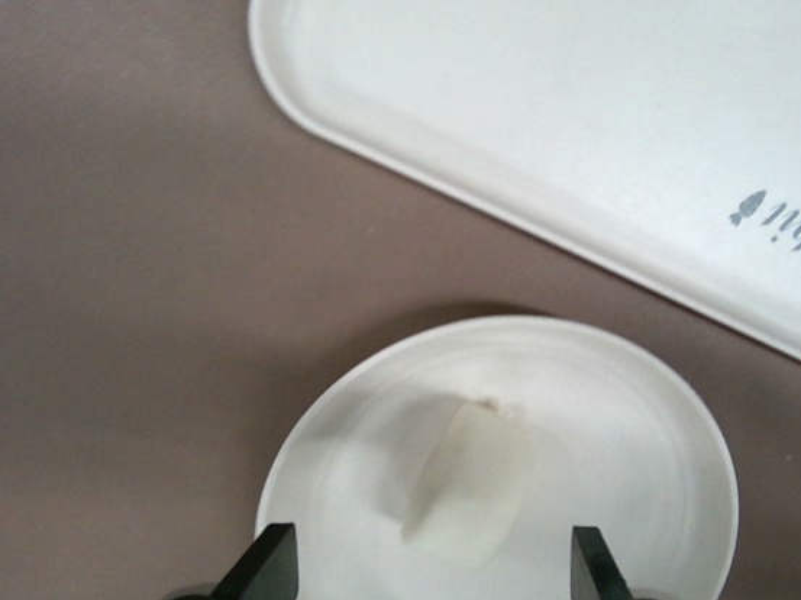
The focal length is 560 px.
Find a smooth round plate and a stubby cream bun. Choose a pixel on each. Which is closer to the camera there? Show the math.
Smooth round plate: at (639, 435), depth ≈ 23.8 cm
Stubby cream bun: at (467, 483), depth ≈ 20.7 cm
Depths: 20.7 < 23.8
Answer: stubby cream bun
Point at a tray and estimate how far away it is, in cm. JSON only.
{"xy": [607, 129], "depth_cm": 20.6}
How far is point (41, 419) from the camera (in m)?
0.222
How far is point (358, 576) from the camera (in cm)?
24.2
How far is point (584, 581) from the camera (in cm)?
13.5
